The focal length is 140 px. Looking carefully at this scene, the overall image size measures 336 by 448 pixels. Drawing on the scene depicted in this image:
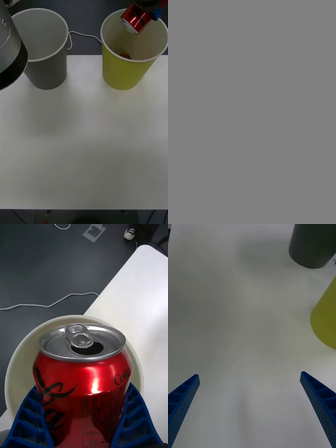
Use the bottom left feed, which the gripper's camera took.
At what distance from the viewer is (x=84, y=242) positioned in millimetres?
1461

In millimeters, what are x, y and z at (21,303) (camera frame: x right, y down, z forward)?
(-583, -316, 1279)

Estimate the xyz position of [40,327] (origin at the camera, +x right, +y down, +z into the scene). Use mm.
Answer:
(-69, -15, 223)

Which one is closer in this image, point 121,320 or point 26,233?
point 121,320

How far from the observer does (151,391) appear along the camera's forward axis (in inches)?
17.34

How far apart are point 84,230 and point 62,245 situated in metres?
0.318

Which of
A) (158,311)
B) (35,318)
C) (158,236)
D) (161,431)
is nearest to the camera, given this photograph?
(161,431)

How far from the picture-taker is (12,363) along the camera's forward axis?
0.200 metres

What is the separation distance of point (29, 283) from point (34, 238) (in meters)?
0.521

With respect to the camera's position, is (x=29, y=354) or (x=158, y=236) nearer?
(x=29, y=354)

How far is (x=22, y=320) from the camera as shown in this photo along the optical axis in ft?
4.102

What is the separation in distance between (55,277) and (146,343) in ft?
3.879

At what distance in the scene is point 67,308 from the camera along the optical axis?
1.299 meters

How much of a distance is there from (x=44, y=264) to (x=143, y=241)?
1117mm

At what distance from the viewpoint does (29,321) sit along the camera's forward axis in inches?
49.31

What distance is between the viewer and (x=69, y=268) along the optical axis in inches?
54.53

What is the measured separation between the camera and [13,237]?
4.645ft

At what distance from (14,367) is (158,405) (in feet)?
1.464

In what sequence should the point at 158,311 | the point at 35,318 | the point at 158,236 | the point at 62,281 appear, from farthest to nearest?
the point at 158,236
the point at 62,281
the point at 35,318
the point at 158,311

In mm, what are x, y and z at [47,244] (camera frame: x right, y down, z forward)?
(-378, -964, 1428)

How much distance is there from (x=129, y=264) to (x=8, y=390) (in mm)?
568

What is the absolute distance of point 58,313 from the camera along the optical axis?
128.4 cm

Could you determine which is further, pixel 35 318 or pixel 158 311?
pixel 35 318
